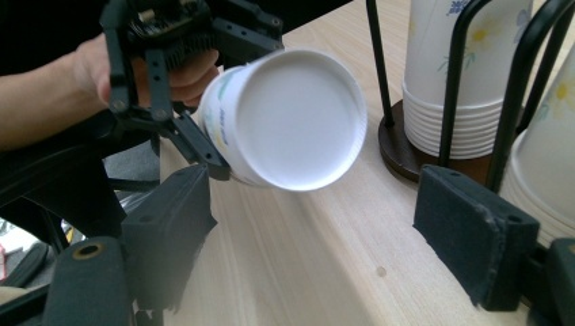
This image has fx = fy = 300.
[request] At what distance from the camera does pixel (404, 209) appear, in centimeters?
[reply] 20.5 cm.
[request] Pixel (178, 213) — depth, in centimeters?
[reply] 7.1 cm.
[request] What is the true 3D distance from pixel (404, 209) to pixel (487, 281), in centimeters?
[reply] 14.3 cm.
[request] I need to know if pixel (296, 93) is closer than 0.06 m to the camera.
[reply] No.
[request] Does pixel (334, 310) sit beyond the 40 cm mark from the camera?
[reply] No.
